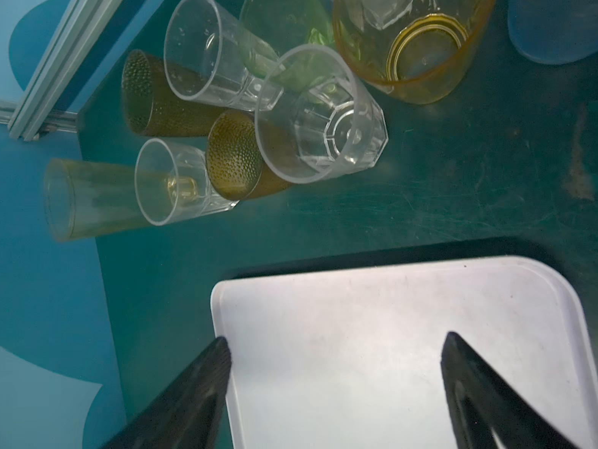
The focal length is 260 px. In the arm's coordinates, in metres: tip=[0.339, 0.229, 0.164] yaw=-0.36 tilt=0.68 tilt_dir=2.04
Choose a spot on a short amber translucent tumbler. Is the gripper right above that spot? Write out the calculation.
Short amber translucent tumbler: pixel (408, 38)
Going straight down, the gripper lands at: (416, 258)
Gap right in the picture ~ -0.005 m
Gap up in the picture ~ 0.175 m
Picture right, in the arm's axes = (cos(yaw), sin(yaw)) = (cos(-0.36), sin(-0.36)) = (0.936, -0.352)
Picture up, in the arm's axes = (-sin(yaw), cos(yaw)) = (0.352, 0.936)
Move = gap right * picture right + gap up * picture up = -0.005 * (0.936, -0.352) + 0.175 * (0.352, 0.936) = (0.057, 0.166) m
Target = tip + move = (0.339, 0.229) + (0.057, 0.166) = (0.396, 0.395) m
Distance to move = sqrt(0.057**2 + 0.166**2) = 0.176 m
Lined up (within 0.02 m)? 0.176 >= 0.02, so no
